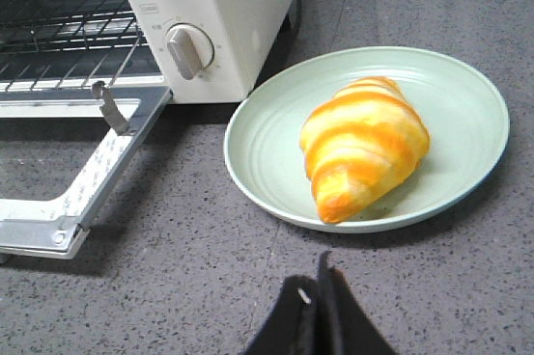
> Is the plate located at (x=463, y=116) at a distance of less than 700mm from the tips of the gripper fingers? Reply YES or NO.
YES
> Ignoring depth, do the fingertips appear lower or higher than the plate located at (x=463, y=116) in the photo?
lower
